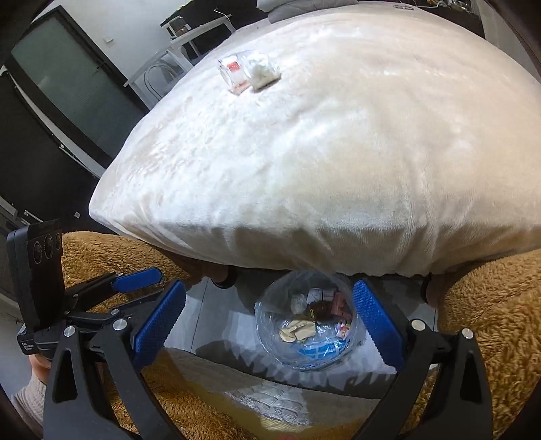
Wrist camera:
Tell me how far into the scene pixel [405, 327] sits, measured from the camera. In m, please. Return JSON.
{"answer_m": 0.065}
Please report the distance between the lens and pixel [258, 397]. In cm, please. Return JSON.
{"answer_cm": 31.3}
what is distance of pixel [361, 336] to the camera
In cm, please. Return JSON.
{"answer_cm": 38.7}
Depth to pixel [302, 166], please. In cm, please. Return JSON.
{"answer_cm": 19.4}
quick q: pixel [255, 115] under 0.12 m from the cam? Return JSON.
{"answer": false}
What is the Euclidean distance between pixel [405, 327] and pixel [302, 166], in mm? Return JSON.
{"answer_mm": 165}
